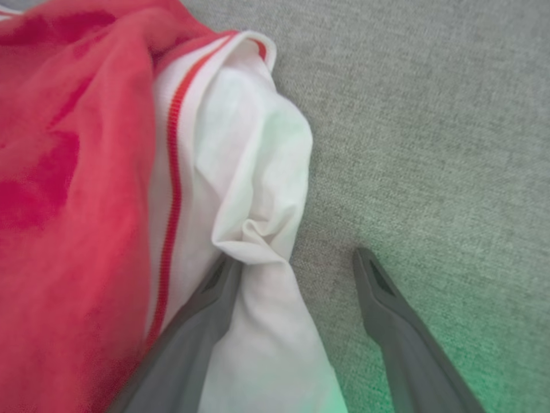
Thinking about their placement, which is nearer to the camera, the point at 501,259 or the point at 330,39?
the point at 501,259

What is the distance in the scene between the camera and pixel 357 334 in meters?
0.087

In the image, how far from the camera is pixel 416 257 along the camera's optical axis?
87 millimetres

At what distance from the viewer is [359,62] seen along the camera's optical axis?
0.329 feet

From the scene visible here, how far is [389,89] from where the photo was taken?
3.81 inches

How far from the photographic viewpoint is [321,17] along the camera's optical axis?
0.106 meters

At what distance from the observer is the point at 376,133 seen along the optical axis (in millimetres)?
95

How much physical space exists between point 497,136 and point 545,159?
1.7 centimetres

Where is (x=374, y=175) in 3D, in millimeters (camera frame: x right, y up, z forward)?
(33, 10, 93)

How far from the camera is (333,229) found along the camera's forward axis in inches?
3.62

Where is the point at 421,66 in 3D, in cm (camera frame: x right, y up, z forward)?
(5.2, 4.9, 9.7)

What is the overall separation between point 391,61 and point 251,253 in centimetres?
8.3

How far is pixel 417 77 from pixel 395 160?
32 mm

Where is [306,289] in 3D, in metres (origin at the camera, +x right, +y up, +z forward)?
(0.010, -0.026, 0.091)

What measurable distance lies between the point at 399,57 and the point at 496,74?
0.111 ft

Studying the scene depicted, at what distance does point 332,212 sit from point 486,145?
0.055 meters

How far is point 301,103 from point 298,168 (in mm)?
27

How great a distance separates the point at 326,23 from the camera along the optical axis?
4.15 inches

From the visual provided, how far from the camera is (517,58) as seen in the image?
3.64 inches
